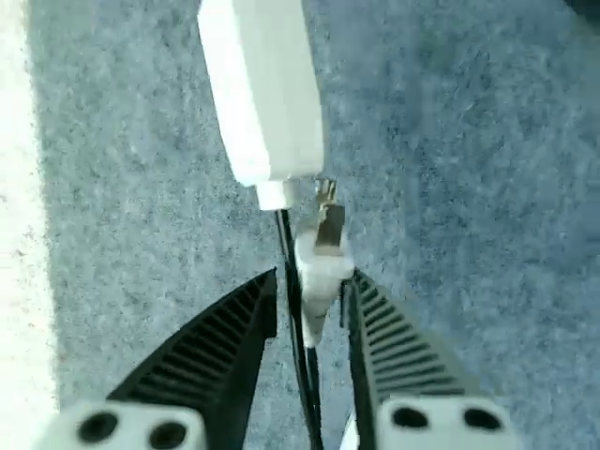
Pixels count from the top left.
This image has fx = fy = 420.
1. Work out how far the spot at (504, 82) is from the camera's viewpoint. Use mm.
Somewhere near 169 mm.
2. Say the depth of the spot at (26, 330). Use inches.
9.5 in, roughly.
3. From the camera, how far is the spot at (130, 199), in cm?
20.6 cm.
